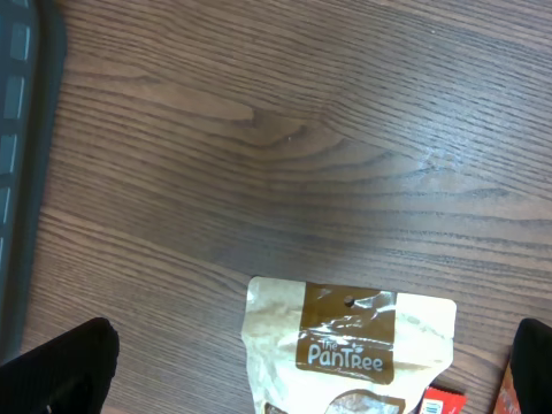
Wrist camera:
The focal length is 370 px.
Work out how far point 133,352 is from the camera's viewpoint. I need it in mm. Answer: 327 millimetres.
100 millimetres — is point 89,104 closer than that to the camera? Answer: No.
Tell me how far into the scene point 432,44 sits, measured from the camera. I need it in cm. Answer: 24.0 centimetres.
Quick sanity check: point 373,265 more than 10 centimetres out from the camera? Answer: Yes.
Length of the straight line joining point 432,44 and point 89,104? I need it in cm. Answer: 25.2 centimetres.
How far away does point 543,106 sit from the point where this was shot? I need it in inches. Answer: 9.2 inches.
